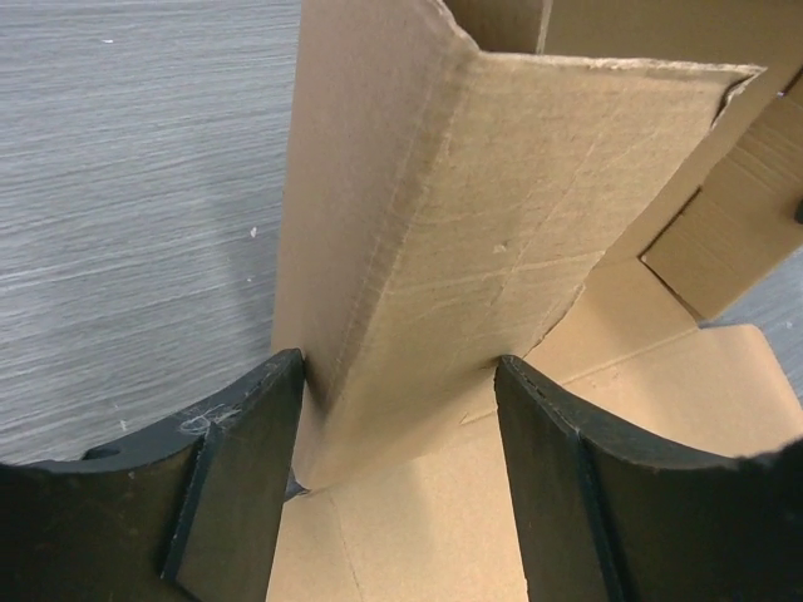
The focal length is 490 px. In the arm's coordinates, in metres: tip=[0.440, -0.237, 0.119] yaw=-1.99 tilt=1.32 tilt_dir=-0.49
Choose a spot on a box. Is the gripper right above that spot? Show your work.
Box: at (517, 200)
Where the gripper would land: (394, 359)
Gap right in the picture ≈ 0.004 m
Gap up in the picture ≈ 0.009 m
Picture right, in the arm's axes = (cos(yaw), sin(yaw)) = (cos(-1.99), sin(-1.99)) = (-0.407, -0.913)
Picture up, in the arm's axes = (-sin(yaw), cos(yaw)) = (0.913, -0.407)
Move = gap right * picture right + gap up * picture up = 0.004 * (-0.407, -0.913) + 0.009 * (0.913, -0.407) = (0.007, -0.007) m
Target = tip + move = (0.440, -0.237) + (0.007, -0.007) = (0.447, -0.244) m
Distance to move = sqrt(0.007^2 + (-0.007)^2) = 0.010 m
Lined up (within 0.02 m)? 0.010 < 0.02, so yes
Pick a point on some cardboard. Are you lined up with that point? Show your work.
Cardboard: at (464, 178)
Where the gripper would land: (394, 359)
Gap right in the picture ≈ -0.010 m, after correcting for the viewing angle (in raw pixels, the point is right of the landing spot)
Gap up in the picture ≈ 0.007 m
Picture right, in the arm's axes = (cos(yaw), sin(yaw)) = (cos(-1.99), sin(-1.99)) = (-0.407, -0.913)
Picture up, in the arm's axes = (-sin(yaw), cos(yaw)) = (0.913, -0.407)
Move = gap right * picture right + gap up * picture up = -0.010 * (-0.407, -0.913) + 0.007 * (0.913, -0.407) = (0.010, 0.006) m
Target = tip + move = (0.440, -0.237) + (0.010, 0.006) = (0.450, -0.231) m
Distance to move = sqrt(0.010^2 + 0.006^2) = 0.012 m
Lined up (within 0.02 m)? 0.012 < 0.02, so yes
